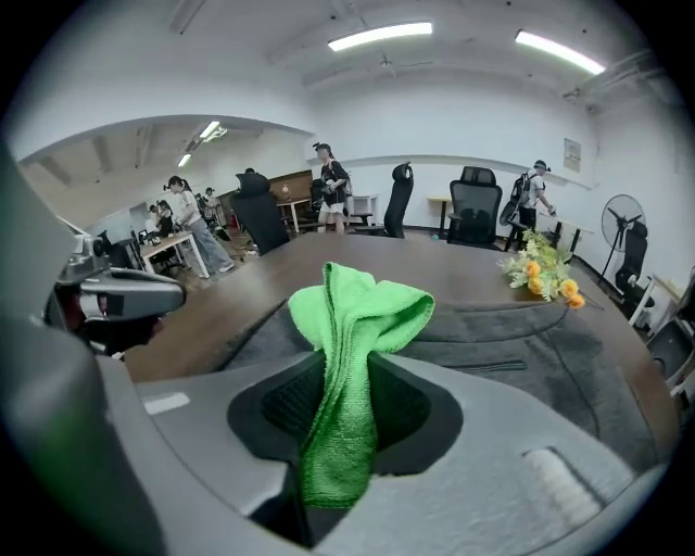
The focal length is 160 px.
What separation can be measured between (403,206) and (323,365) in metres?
1.386

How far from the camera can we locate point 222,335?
24.5 centimetres

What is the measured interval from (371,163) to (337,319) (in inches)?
139.17

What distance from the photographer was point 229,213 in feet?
14.248

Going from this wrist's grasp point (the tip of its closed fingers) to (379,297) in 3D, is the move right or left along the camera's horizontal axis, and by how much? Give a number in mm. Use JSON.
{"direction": "right", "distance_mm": 28}

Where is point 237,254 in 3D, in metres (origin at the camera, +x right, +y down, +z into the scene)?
(-2.120, -0.328, 2.790)

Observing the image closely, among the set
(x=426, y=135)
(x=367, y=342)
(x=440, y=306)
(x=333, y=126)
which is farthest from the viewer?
(x=333, y=126)

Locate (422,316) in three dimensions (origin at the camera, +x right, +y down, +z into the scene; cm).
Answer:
(5.6, 3.3, 11.3)

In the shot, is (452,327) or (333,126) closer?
(452,327)

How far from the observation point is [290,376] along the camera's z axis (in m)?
0.063

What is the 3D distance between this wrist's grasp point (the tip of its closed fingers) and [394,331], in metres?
0.041

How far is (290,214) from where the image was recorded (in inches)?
157.43

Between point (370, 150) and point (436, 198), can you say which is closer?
point (436, 198)

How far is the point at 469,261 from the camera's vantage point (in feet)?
1.340

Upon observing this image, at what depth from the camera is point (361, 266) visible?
16.89 inches

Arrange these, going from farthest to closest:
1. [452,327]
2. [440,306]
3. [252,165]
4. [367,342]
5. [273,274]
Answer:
[252,165] → [273,274] → [440,306] → [452,327] → [367,342]

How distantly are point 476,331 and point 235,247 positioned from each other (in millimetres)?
4070

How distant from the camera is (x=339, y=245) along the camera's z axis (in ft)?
1.888

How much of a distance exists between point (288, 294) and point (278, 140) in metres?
4.543

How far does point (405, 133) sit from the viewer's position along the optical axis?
227.5 cm

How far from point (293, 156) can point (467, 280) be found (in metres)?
4.273

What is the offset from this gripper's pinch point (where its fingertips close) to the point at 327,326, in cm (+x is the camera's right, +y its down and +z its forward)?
(-0.6, -1.8, -0.5)

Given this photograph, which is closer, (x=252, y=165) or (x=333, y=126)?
(x=333, y=126)

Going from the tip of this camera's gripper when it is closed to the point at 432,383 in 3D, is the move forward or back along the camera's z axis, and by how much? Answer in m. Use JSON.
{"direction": "back", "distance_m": 0.052}

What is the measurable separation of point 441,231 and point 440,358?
307.7 cm

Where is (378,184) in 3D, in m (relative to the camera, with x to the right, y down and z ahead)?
(0.610, -1.750, 3.012)

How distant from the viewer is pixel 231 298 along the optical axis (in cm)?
34.4
